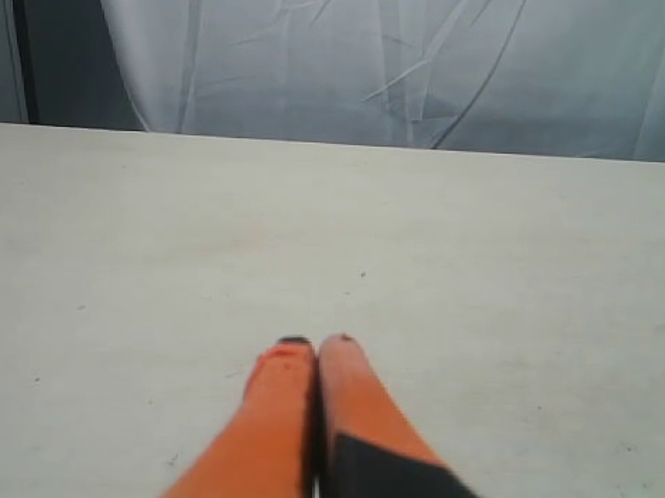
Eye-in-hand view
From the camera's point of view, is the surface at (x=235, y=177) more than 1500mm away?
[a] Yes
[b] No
b

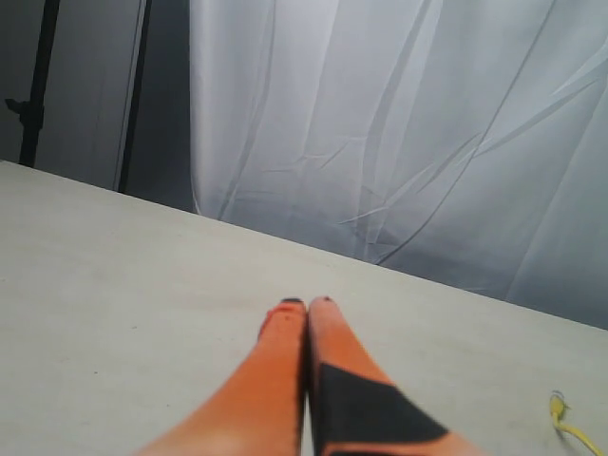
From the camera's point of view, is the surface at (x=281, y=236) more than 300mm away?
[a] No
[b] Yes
b

